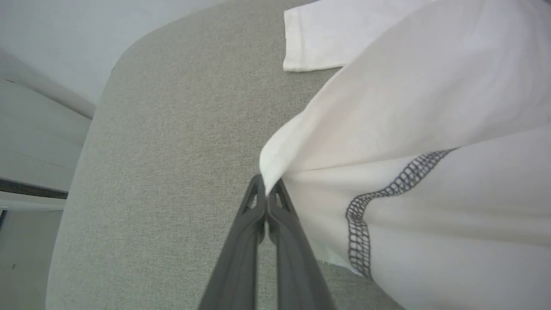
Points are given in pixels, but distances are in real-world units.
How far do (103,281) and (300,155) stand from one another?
233mm

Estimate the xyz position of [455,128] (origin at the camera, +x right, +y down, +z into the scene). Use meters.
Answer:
(0.113, -0.023, 0.128)

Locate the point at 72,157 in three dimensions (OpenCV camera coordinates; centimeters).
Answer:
(-70.4, -2.7, 70.2)

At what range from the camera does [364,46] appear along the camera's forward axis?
18.1 cm

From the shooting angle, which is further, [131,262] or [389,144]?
[131,262]

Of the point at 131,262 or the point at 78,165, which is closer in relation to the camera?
the point at 131,262

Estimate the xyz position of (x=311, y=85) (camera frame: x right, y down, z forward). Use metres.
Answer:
(0.032, -0.071, 0.187)

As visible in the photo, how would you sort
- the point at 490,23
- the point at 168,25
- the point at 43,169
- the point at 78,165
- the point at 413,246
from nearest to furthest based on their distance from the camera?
the point at 413,246, the point at 490,23, the point at 78,165, the point at 168,25, the point at 43,169

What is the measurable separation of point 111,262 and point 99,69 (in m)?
0.678

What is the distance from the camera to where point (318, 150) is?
13.9 centimetres

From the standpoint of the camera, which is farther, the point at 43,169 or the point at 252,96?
the point at 43,169

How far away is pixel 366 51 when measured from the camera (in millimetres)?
142

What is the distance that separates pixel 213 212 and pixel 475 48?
225mm

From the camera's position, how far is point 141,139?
0.798ft

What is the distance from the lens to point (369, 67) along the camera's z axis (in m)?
0.143

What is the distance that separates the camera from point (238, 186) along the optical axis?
177mm

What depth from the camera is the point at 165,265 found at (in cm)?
18.0

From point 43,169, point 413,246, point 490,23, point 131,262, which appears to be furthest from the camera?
point 43,169

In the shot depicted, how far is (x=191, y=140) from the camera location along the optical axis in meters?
0.213

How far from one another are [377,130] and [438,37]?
3.18 inches

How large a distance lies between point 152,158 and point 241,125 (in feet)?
0.355

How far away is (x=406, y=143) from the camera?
13.5 centimetres

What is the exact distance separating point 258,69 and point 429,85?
15.1 centimetres
